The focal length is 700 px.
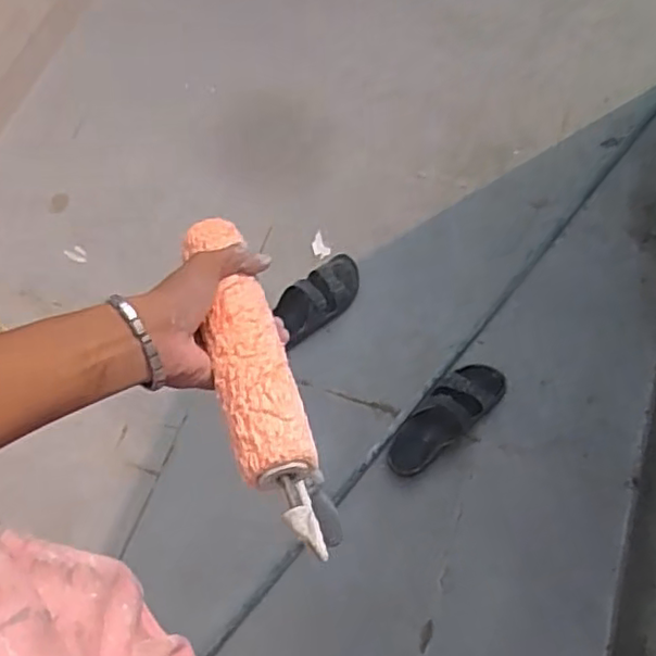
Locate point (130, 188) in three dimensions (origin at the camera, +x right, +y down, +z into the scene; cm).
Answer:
(-48.1, -34.1, 170.1)

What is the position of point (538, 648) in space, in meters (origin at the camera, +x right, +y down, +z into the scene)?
(0.374, 0.572, 1.241)

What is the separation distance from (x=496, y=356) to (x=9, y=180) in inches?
47.96

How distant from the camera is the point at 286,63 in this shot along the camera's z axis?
194.8 centimetres

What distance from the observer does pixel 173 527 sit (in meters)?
1.372

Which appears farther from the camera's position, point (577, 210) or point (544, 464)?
point (577, 210)

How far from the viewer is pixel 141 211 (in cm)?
167.4

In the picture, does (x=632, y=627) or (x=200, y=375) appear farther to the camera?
(x=632, y=627)

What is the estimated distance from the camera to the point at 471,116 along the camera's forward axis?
1773mm

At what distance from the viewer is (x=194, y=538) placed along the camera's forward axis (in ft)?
4.466

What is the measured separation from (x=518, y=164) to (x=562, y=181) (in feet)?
0.372

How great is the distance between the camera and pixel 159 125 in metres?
1.816

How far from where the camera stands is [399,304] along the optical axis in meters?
1.540

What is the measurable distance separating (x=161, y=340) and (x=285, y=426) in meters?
0.104

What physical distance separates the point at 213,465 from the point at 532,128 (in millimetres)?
1199

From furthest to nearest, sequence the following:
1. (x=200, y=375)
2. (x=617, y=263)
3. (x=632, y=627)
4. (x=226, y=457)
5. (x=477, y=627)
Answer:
(x=617, y=263), (x=226, y=457), (x=477, y=627), (x=632, y=627), (x=200, y=375)

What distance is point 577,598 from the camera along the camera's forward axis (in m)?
1.269

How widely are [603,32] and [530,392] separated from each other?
1168 millimetres

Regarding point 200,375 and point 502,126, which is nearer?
point 200,375

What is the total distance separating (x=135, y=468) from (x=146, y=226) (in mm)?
574

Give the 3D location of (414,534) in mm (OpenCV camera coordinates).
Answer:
(166, 398, 1339)

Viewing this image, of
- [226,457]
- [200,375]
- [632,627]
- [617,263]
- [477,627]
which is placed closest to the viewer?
[200,375]

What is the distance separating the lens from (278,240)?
1.635 meters
